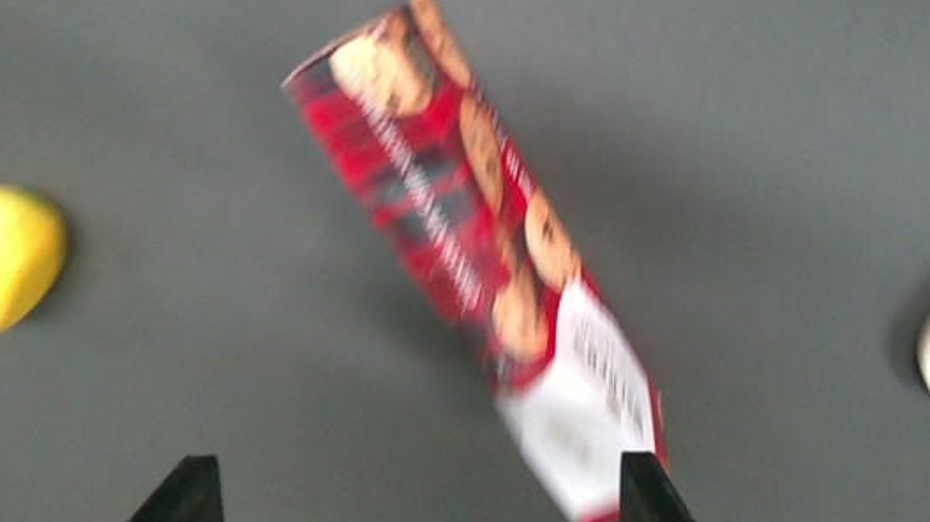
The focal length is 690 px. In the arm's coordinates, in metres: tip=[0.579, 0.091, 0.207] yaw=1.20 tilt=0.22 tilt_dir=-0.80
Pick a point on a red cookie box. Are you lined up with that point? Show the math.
Red cookie box: pixel (479, 281)
Going straight down, the gripper lands at: (453, 290)
Gap right in the image ≈ 0.009 m
Gap up in the image ≈ 0.004 m
Image right, in the arm's axes = (cos(yaw), sin(yaw)) = (cos(1.20), sin(1.20)) = (0.362, 0.932)
Image up, in the arm's axes = (-sin(yaw), cos(yaw)) = (-0.932, 0.362)
Move = gap right · image right + gap up · image up = 0.009 · (0.362, 0.932) + 0.004 · (-0.932, 0.362) = (0.000, 0.010) m
Target = tip + move = (0.579, 0.091) + (0.000, 0.010) = (0.579, 0.101) m
Distance to move = √(0.000² + 0.010²) = 0.010 m
Lined up (within 0.02 m)? 0.010 < 0.02, so yes
